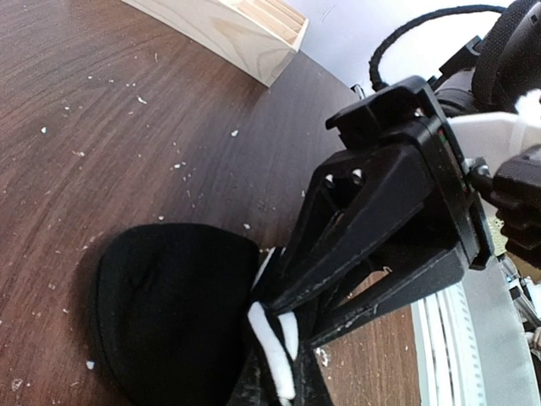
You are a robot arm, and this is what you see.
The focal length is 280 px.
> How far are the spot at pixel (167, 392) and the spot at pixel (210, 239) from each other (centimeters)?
6.8 cm
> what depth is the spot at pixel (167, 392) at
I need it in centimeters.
7.8 cm
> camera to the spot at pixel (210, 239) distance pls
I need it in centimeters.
12.5 cm
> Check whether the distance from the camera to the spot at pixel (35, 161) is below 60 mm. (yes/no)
no
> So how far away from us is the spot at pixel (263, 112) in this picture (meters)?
0.233 m
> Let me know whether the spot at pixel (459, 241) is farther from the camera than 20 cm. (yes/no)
no
